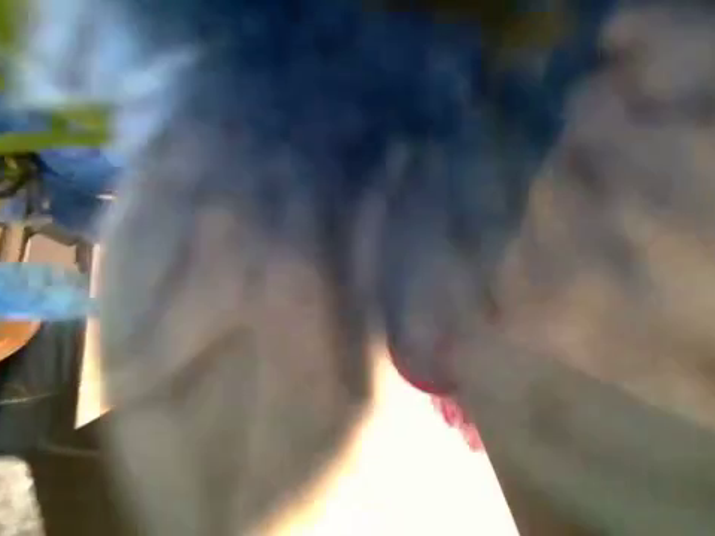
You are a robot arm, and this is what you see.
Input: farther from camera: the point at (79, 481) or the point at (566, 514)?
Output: The point at (566, 514), it's more distant.
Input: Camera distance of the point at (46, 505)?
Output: About 3.4 cm from the camera.
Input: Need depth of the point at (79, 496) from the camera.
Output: 3.6 cm, roughly.
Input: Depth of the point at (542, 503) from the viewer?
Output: Its depth is about 8.1 cm.
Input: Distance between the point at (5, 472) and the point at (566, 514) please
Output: They're about 7.5 cm apart.
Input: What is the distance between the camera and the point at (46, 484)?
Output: It's roughly 3.3 cm from the lens.
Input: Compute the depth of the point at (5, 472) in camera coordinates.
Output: 3.2 cm, roughly.
